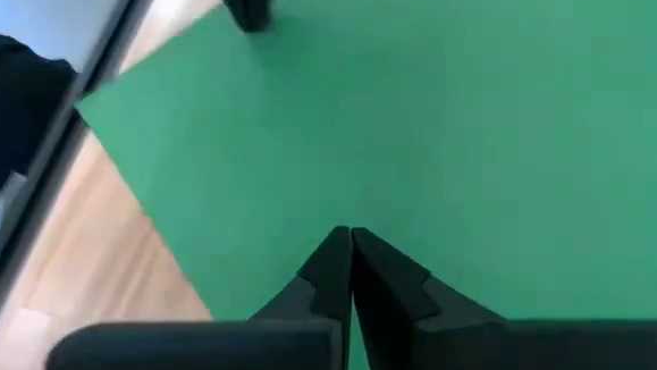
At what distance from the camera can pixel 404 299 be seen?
0.213ft

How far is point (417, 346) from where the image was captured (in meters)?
0.057

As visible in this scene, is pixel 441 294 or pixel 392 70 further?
pixel 392 70

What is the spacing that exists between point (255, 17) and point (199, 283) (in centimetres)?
10.9

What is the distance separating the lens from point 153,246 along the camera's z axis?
0.436 ft

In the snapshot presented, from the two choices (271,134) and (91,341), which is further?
(271,134)

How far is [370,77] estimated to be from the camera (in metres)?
0.144

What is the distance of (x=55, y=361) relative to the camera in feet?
0.108

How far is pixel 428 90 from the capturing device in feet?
0.458

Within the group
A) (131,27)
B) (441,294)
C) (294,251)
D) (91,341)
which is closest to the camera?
(91,341)

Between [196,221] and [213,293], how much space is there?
1.07 inches

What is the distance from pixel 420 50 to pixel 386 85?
0.067 ft

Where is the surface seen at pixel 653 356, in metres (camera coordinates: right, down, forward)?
(0.031, 0.016, 0.035)

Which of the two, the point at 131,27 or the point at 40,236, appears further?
the point at 131,27

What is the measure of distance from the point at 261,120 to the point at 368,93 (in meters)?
0.043

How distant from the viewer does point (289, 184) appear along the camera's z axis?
13.4cm

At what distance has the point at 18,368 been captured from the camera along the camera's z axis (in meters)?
0.123

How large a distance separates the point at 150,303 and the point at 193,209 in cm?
3.6

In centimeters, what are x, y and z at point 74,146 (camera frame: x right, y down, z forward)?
(-11.0, -1.7, 15.5)

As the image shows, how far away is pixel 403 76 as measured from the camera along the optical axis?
0.143 metres

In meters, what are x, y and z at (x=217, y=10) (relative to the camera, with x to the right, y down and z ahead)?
(-0.051, -0.080, 0.167)

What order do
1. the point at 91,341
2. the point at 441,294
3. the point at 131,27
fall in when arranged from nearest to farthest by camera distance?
the point at 91,341 < the point at 441,294 < the point at 131,27

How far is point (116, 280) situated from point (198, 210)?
1.50 inches
